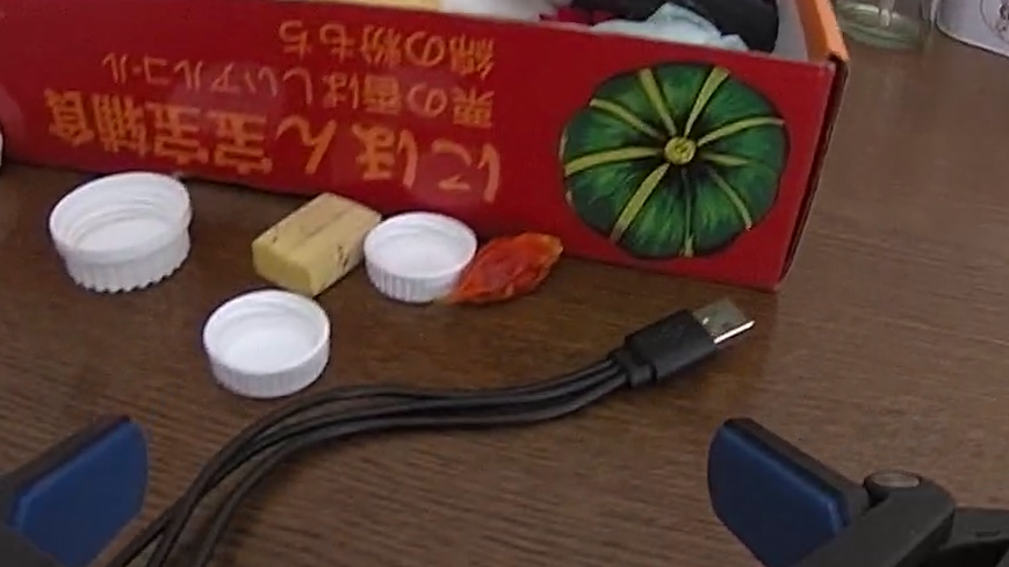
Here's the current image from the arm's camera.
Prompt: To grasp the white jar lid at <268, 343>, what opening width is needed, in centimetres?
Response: 3.1 centimetres.

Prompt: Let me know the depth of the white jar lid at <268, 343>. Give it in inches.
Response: 8.1 inches.

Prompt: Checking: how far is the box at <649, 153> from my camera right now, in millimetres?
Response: 221 millimetres.

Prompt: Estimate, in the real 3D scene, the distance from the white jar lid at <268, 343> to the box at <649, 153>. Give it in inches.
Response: 4.3 inches.

